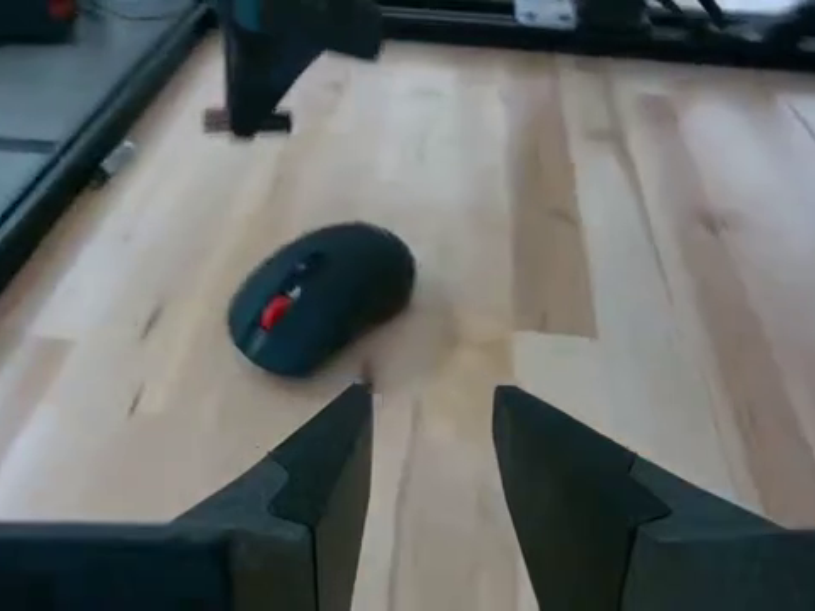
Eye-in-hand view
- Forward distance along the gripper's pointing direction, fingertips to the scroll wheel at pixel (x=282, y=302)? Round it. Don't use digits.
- fourteen centimetres
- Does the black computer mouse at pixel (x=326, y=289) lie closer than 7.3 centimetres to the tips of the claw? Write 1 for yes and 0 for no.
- 0
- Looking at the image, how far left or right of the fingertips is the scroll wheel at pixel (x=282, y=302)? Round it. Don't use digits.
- six centimetres left
